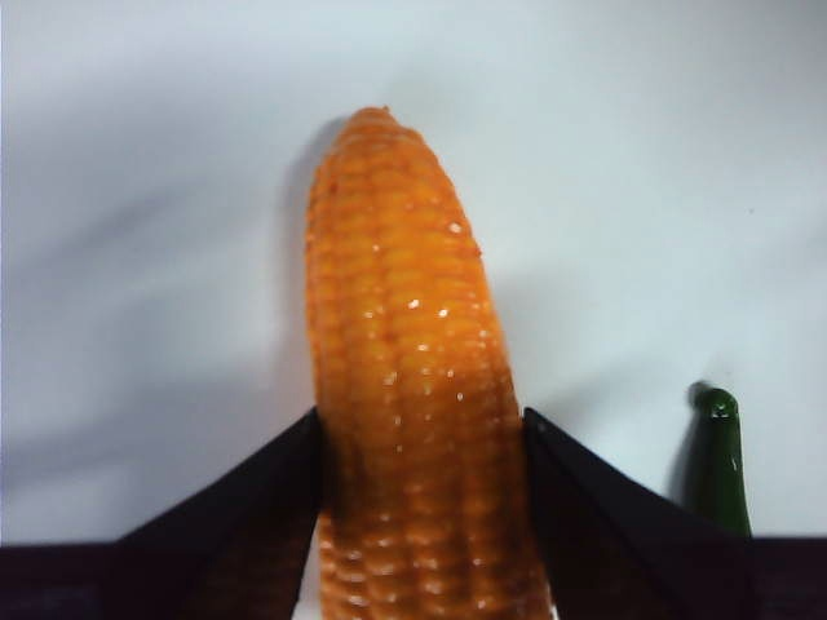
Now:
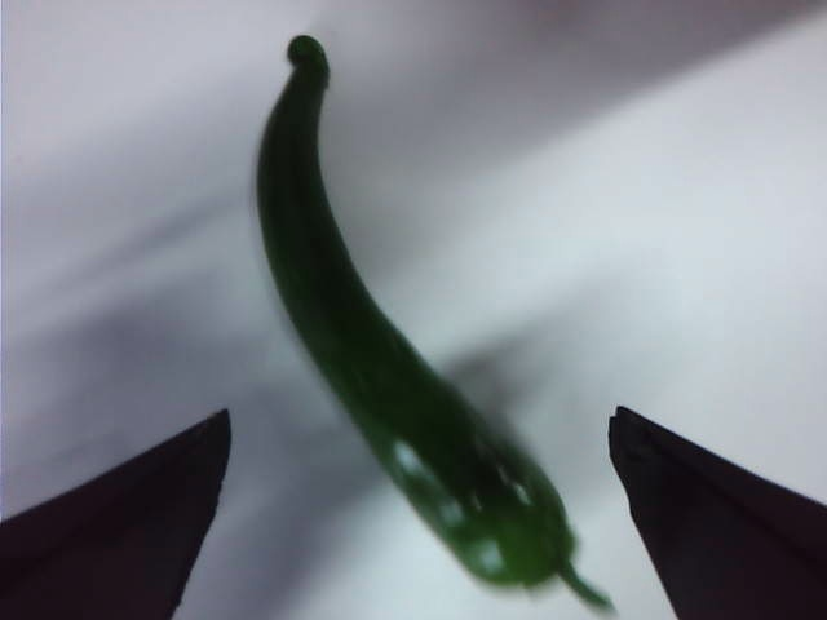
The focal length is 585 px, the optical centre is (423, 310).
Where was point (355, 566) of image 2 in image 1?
out of view
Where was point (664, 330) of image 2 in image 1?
out of view
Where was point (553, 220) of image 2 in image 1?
out of view
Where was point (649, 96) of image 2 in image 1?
out of view
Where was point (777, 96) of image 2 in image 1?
out of view
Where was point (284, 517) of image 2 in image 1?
out of view
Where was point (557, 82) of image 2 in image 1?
out of view
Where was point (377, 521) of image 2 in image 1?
out of view
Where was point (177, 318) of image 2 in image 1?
out of view
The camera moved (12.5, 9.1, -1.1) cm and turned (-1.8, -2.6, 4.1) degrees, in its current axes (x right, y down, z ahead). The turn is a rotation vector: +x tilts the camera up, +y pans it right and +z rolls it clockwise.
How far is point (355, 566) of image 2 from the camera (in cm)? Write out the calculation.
Same point in image 1: out of view, so can't triangulate
Depth by eye ≈ 17.7 cm
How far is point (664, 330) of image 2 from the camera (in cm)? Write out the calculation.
Same point in image 1: out of view, so can't triangulate
Depth by eye ≈ 19.9 cm
